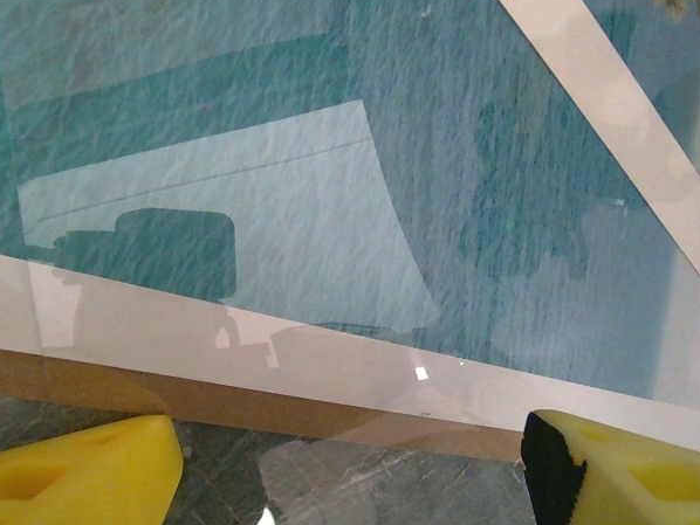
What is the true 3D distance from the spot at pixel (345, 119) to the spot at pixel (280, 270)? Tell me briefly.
Estimated: 3.8 centimetres.

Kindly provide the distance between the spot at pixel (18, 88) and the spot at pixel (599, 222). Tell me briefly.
The distance is about 14.8 centimetres.

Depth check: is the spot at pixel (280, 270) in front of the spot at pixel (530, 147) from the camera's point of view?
Yes.

